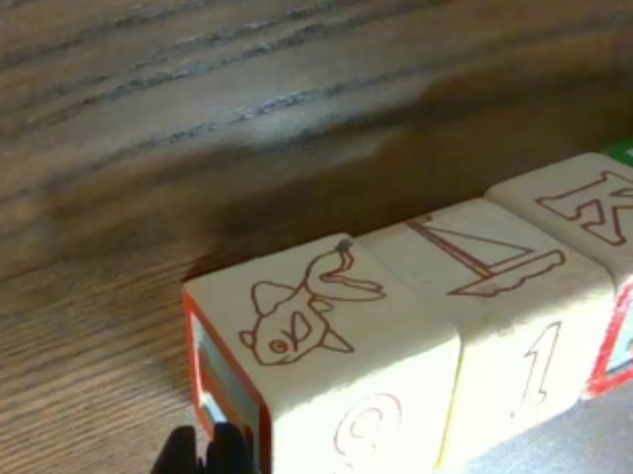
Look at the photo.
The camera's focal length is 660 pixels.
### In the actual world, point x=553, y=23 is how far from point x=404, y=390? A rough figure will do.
around 7 centimeters

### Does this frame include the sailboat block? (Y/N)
Y

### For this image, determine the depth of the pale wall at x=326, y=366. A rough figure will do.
This image doesn't seem to have a pale wall in it.

